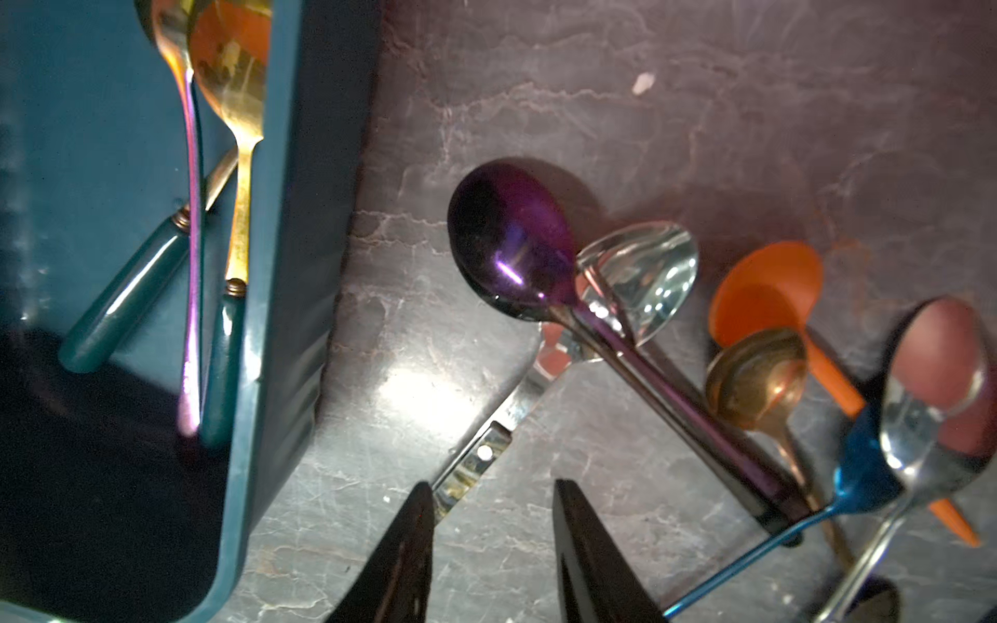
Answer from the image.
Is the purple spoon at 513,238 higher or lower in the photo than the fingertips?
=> Higher
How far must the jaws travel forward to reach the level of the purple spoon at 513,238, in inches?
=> 2.2
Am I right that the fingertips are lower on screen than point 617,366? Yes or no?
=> Yes
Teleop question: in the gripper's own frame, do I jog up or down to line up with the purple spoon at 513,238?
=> up
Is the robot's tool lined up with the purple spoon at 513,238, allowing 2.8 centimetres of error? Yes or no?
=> No
